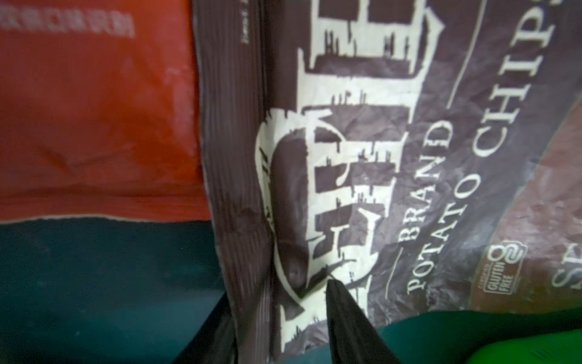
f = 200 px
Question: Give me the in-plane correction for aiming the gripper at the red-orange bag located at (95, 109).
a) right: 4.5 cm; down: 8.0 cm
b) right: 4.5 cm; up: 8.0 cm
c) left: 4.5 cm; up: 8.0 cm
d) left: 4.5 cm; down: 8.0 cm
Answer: c

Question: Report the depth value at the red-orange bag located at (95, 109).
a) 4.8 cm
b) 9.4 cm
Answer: a

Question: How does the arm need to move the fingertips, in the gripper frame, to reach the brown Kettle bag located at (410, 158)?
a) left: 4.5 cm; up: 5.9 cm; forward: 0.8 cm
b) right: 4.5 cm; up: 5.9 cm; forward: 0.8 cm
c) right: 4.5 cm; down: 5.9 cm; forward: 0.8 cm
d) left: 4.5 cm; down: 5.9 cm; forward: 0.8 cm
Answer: b

